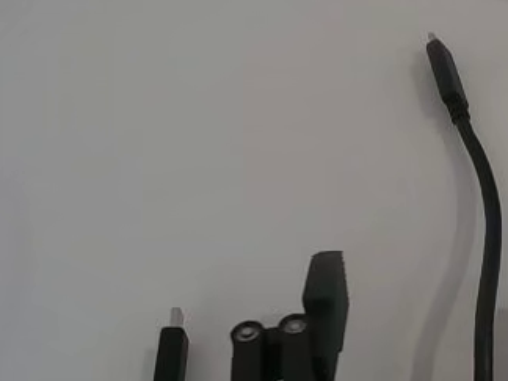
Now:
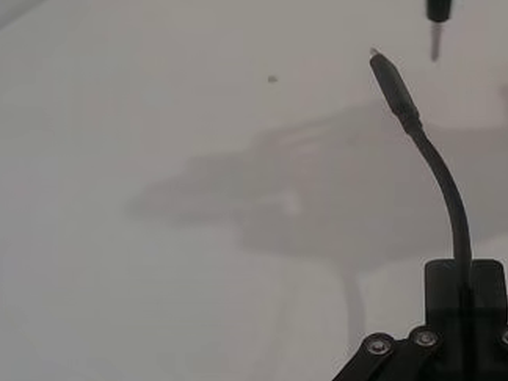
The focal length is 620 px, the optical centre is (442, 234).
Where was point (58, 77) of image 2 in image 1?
out of view
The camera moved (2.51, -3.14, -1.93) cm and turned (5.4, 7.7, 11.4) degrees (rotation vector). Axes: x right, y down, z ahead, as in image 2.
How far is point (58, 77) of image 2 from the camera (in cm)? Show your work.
In image 1: out of view, so can't triangulate
Depth by eye ≈ 35.4 cm
